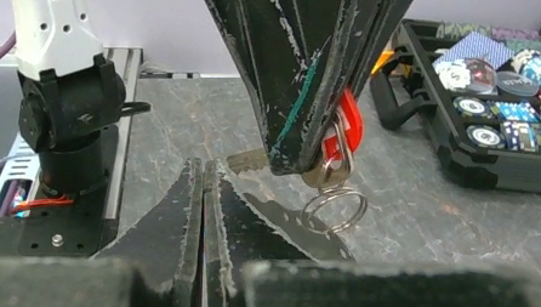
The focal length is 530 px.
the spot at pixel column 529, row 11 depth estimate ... 83 centimetres.
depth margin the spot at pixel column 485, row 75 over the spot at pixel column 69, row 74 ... 25 centimetres.
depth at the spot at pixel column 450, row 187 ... 59 centimetres.
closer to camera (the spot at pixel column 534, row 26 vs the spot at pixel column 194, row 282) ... The spot at pixel column 194, row 282.
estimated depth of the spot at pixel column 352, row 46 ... 15 centimetres.
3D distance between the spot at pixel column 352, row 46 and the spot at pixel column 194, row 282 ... 10 centimetres.
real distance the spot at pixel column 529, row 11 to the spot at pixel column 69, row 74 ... 71 centimetres.
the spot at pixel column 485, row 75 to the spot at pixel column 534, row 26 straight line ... 26 centimetres.
